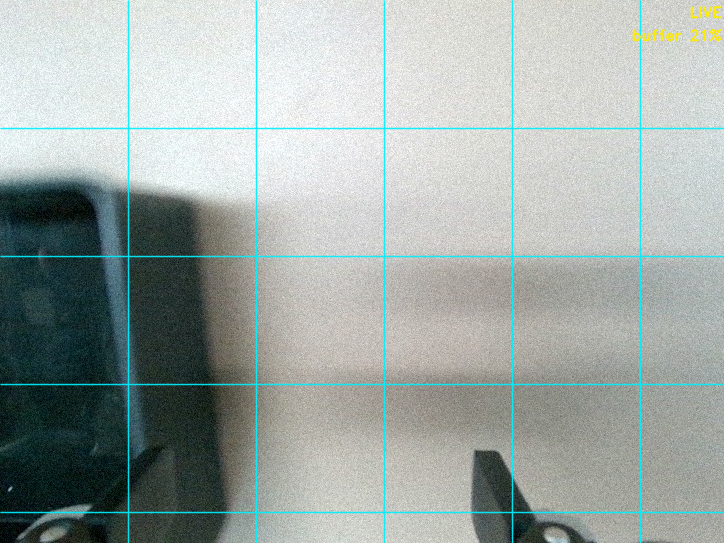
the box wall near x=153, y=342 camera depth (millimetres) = 239
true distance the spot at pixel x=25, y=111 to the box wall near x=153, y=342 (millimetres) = 178
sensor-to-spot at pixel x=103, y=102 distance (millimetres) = 298
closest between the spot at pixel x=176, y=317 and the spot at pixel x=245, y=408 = spot at pixel x=176, y=317
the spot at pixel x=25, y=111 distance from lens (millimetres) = 305
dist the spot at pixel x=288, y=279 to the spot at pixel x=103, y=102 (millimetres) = 150
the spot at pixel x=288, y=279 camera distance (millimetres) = 302
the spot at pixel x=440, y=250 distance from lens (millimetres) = 289
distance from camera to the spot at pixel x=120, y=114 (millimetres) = 298
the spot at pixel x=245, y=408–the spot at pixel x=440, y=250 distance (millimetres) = 156
